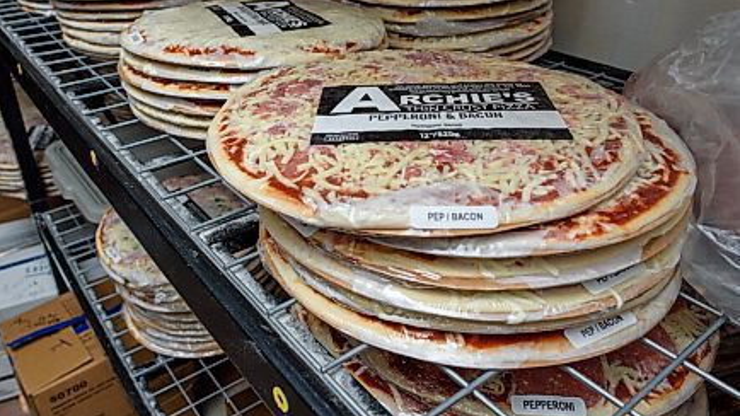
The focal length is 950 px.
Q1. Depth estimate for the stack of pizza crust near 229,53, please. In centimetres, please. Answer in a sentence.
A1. It's 90.9 cm away.

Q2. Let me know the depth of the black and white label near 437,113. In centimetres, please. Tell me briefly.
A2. Roughly 74.0 cm from the viewpoint.

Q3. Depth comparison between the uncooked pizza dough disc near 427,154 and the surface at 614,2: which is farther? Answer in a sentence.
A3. The surface at 614,2 is farther.

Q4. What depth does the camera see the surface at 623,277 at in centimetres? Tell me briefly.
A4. Approximately 66.4 cm.

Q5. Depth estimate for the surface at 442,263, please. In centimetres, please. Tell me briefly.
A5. 64.5 cm or so.

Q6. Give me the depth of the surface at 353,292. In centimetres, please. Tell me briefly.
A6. Maybe 67.0 cm.

